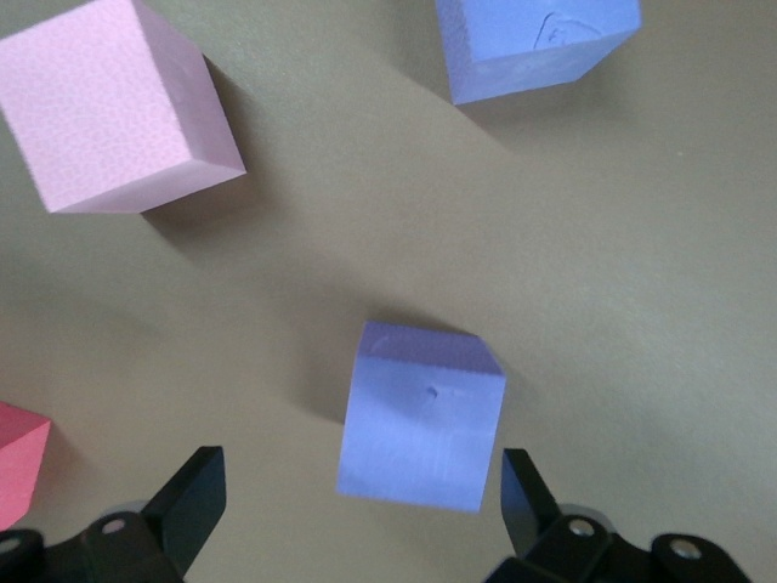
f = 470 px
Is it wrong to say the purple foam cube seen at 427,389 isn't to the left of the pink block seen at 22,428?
no

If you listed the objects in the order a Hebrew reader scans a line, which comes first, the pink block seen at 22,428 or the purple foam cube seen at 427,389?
the purple foam cube

